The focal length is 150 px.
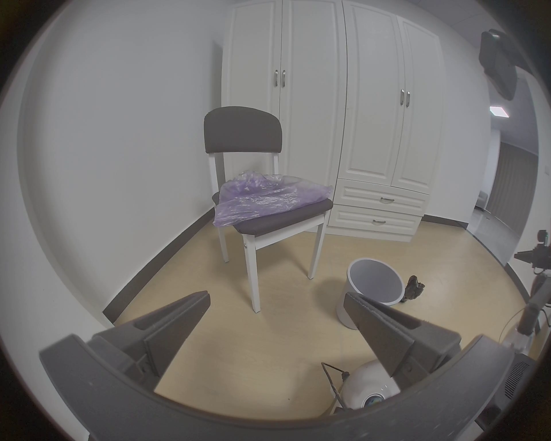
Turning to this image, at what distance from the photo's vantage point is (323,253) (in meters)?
0.94

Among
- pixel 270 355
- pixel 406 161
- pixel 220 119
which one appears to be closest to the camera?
pixel 270 355

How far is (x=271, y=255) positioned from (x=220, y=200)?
23.23 inches

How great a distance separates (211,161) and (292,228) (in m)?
0.45

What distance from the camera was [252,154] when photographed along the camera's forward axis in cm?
94.3

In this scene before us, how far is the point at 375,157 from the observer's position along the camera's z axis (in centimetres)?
79.8

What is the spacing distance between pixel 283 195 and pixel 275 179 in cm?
22.2

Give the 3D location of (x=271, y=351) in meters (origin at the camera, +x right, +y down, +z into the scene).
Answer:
(-0.013, 0.476, 0.436)

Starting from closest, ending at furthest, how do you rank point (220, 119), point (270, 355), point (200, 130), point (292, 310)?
point (270, 355), point (220, 119), point (292, 310), point (200, 130)

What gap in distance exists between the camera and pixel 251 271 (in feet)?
1.49

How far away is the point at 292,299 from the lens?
2.106 feet

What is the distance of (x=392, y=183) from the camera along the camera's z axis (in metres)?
0.84

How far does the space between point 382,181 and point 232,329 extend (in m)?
1.20

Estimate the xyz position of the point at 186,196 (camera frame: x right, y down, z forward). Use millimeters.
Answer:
(-623, -176, 947)

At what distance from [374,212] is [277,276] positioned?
0.83 meters

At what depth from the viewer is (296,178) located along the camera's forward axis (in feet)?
1.97

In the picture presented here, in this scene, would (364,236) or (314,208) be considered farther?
(364,236)

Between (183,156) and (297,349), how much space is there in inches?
47.57

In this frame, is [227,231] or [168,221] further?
[227,231]

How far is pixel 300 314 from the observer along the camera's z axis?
57.3cm

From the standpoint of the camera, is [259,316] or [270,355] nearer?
[270,355]

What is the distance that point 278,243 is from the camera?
40.23 inches

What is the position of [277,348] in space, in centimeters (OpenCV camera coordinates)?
(0.8, 47.2, 44.6)
